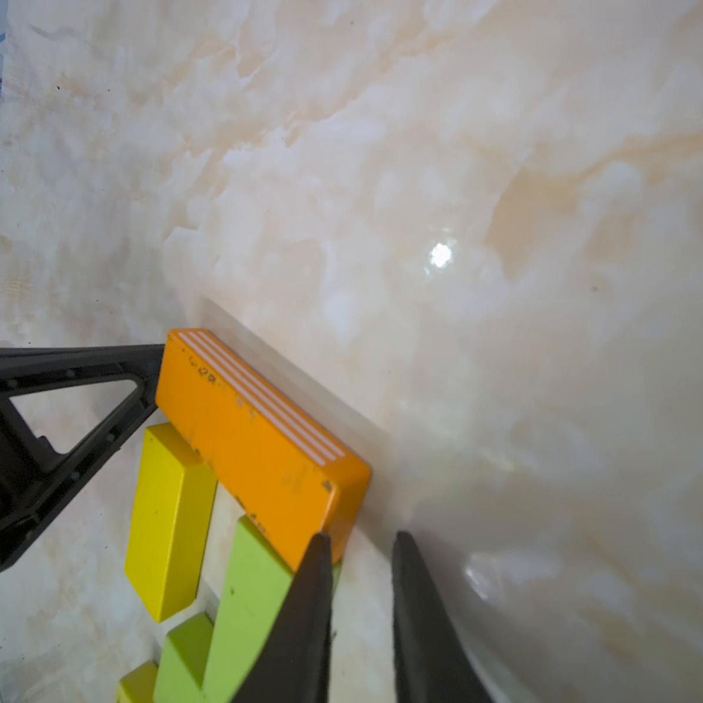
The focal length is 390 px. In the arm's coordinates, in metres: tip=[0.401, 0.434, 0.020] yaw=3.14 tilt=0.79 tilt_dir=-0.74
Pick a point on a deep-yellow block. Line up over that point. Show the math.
Deep-yellow block: pixel (176, 491)
Spot straight below the gripper: (386, 555)
Offset right in the image ≈ -0.075 m
Offset up in the image ≈ 0.005 m
Image right, in the arm's axes = (cos(yaw), sin(yaw)) = (cos(3.14), sin(3.14)) = (-1.000, 0.002)
Image up, in the arm's axes = (-sin(yaw), cos(yaw)) = (-0.002, -1.000)
Move = offset right × image right + offset up × image up = -0.075 × (-1.000, 0.002) + 0.005 × (-0.002, -1.000) = (0.075, -0.005) m
Goal = tip + move = (0.401, 0.434) + (0.075, -0.005) = (0.476, 0.429) m
Length of the move = √(0.075² + (-0.005)²) = 0.075 m
Already lined up (within 0.02 m)? 0.075 ≥ 0.02, so no
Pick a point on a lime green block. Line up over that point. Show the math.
Lime green block: pixel (179, 682)
Spot straight below the gripper: (386, 555)
Offset right in the image ≈ -0.074 m
Offset up in the image ≈ -0.055 m
Image right, in the arm's axes = (cos(yaw), sin(yaw)) = (cos(3.14), sin(3.14)) = (-1.000, 0.002)
Image up, in the arm's axes = (-sin(yaw), cos(yaw)) = (-0.002, -1.000)
Move = offset right × image right + offset up × image up = -0.074 × (-1.000, 0.002) + (-0.055) × (-0.002, -1.000) = (0.074, 0.055) m
Goal = tip + move = (0.401, 0.434) + (0.074, 0.055) = (0.475, 0.489) m
Length of the move = √(0.074² + 0.055²) = 0.092 m
Already lined up (within 0.02 m)? 0.092 ≥ 0.02, so no
